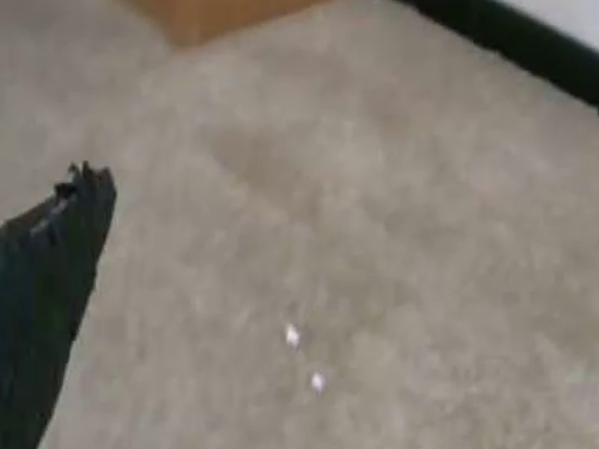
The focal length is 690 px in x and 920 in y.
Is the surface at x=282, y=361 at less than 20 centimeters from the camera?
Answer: no
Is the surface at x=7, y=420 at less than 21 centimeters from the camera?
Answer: yes
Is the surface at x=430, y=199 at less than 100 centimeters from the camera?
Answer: yes
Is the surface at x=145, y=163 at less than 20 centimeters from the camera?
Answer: no
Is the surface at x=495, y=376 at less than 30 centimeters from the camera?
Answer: no
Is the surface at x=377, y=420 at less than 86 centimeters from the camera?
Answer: yes
